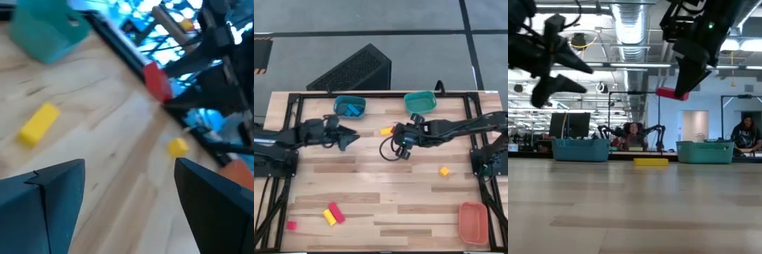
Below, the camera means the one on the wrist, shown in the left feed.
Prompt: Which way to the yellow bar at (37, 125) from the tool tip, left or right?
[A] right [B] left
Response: B

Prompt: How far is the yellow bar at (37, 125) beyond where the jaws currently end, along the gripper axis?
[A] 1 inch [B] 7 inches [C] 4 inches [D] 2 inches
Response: B

